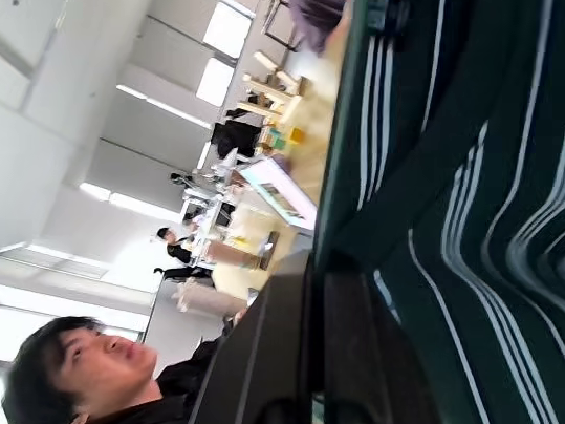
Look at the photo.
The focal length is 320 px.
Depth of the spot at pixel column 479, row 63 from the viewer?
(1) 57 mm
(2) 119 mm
2
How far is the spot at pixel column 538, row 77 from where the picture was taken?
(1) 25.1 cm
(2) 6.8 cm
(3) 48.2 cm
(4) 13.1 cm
4
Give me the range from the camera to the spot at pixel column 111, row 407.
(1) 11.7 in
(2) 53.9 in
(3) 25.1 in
3
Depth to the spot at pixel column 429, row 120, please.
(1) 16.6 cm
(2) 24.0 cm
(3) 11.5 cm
3
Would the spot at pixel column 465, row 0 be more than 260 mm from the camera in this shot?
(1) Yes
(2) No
2
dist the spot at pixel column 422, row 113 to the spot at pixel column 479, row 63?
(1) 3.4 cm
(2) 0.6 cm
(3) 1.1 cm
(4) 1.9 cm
1
